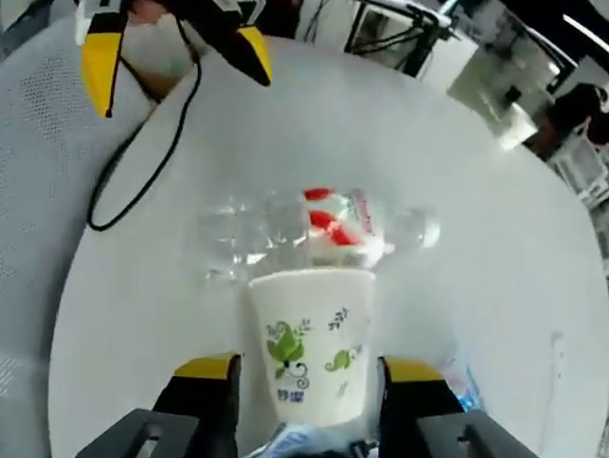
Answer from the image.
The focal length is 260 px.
Give me the depth of the surface at 436,215. [centimeters] A rough figure will do. about 24 cm
Depth comparison between the paper cup @ 310,345 and the white table @ 475,252: which is farther? the white table
How much further from the lens than the surface at 363,373 is the surface at 460,241 in centimeters? A rough figure will do. about 12 cm
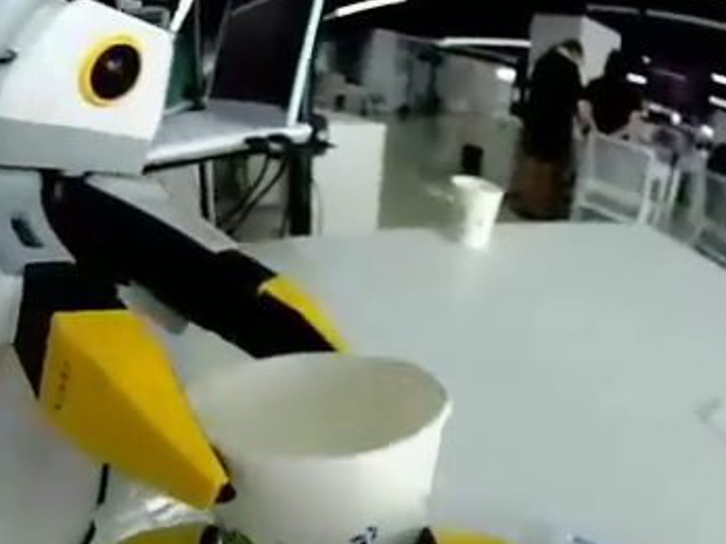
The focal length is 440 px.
Give me the depth of the surface at 166,394. [centimeters] A rough figure will do. about 8 cm
Depth comparison between the leaf-printed paper cup @ 314,499 and the surface at 634,421: which is farther? the surface at 634,421
How much further from the lens than the white table @ 624,390 is the surface at 235,114 in centimeters? A rough figure will do. about 18 cm
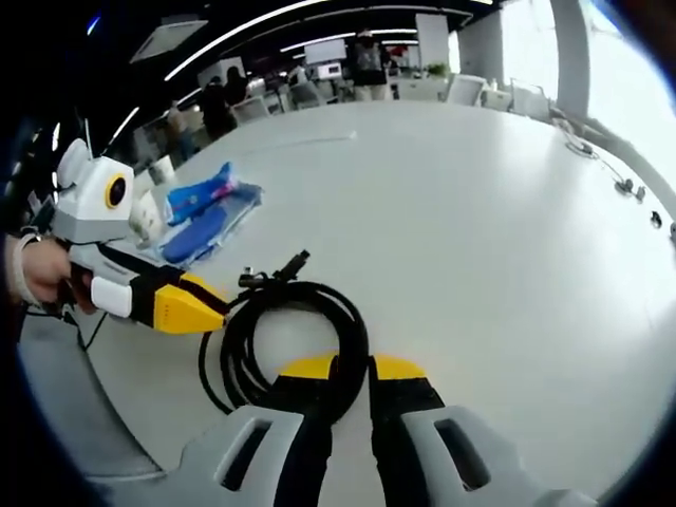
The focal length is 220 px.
Give me the depth of the blue packet @ 206,217. [centimeters] A rough figure will do. about 26 cm
Depth comparison between the surface at 354,268 and the surface at 379,308: which is farther? the surface at 354,268
How much further from the lens than the surface at 368,193 is the surface at 399,86 in centimeters? A rough figure will do. about 190 cm
